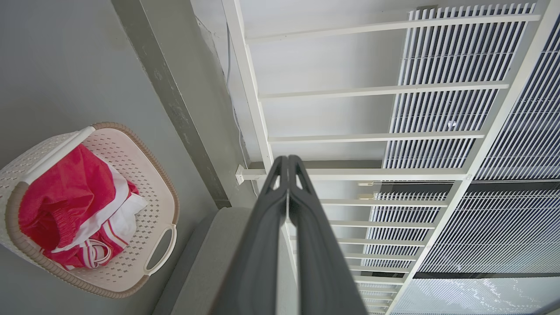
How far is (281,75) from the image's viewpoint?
0.96 m

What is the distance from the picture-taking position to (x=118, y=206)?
1.369ft

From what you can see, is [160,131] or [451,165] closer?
[160,131]

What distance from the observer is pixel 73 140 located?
27.3cm

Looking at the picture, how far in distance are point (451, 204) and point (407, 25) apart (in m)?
0.81

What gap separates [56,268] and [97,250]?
0.15 meters

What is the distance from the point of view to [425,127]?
78.4cm

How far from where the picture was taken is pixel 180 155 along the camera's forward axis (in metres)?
0.73

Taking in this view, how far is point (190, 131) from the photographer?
0.71 m

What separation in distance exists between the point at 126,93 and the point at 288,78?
25.03 inches

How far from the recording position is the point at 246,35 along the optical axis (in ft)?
2.13

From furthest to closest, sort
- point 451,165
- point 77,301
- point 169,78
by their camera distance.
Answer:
point 451,165 > point 169,78 > point 77,301

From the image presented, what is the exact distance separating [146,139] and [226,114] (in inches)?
16.00

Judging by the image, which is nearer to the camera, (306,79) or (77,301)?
(77,301)

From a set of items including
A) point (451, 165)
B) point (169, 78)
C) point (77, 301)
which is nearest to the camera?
point (77, 301)

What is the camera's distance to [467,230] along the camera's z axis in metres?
1.16

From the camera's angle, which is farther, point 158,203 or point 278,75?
point 278,75

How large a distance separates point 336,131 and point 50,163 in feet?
3.39

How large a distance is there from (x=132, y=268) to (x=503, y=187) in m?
1.47

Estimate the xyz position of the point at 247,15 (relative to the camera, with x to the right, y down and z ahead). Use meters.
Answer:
(-0.120, -0.508, 0.793)

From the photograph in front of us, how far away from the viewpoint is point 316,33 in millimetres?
596

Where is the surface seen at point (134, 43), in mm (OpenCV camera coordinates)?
(-380, -280, 543)

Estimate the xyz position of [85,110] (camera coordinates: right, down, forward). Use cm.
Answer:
(-40.7, -8.6, 43.2)
